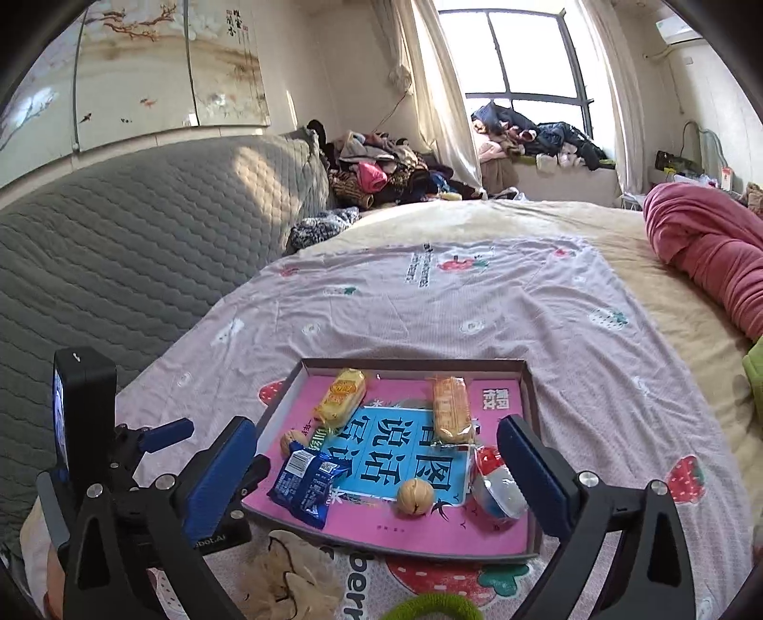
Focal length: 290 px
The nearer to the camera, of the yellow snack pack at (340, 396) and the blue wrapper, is the blue wrapper.
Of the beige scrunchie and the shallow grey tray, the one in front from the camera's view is the beige scrunchie.
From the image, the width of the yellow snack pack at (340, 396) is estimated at 0.042m.
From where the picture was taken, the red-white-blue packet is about 0.191m away.
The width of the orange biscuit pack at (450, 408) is 0.038m.
